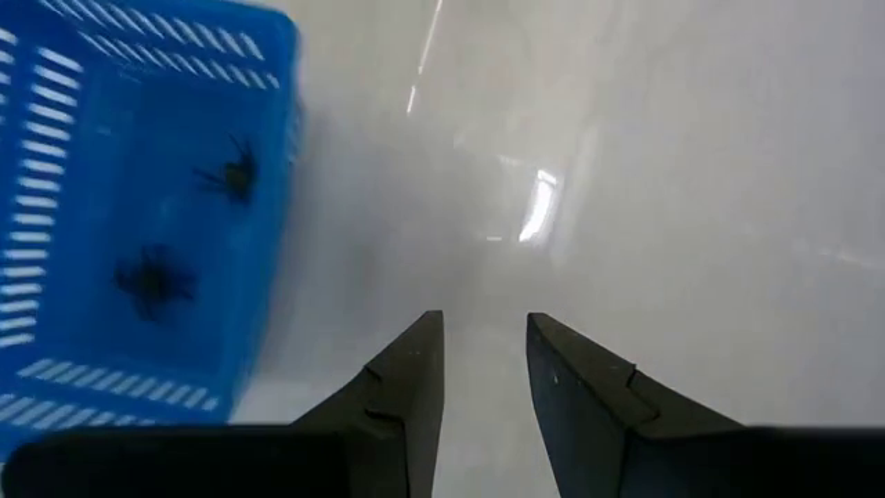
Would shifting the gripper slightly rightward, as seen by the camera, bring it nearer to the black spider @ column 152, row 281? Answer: no
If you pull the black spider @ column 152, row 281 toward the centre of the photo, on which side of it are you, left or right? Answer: right
